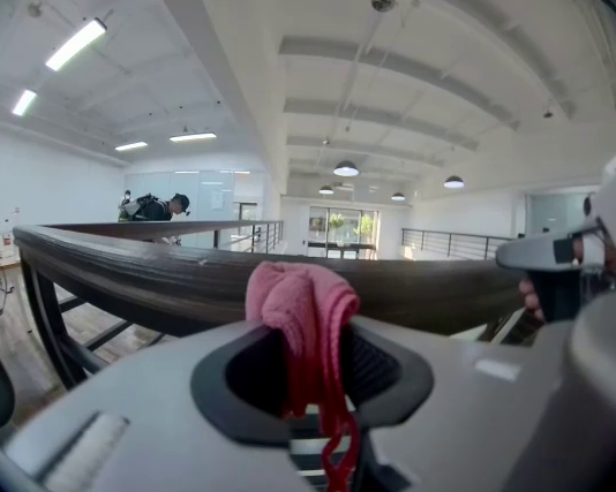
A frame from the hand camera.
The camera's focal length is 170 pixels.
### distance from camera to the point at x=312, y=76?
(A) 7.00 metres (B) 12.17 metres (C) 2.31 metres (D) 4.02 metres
(C)

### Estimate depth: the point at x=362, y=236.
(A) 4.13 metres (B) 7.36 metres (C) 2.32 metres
(B)

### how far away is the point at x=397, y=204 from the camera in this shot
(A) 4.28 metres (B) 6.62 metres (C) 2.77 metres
(B)

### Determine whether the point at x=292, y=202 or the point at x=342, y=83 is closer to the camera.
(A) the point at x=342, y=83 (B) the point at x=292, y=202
(A)

